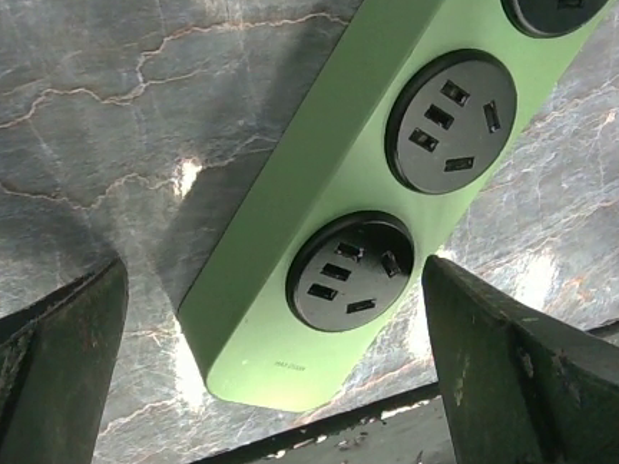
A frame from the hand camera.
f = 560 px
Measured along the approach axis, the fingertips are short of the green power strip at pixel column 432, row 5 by 0.031 metres.
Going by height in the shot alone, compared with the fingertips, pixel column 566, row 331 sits lower.
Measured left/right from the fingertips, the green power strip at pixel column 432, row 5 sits 0.036 metres right.
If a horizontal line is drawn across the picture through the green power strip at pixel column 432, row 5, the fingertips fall below it.
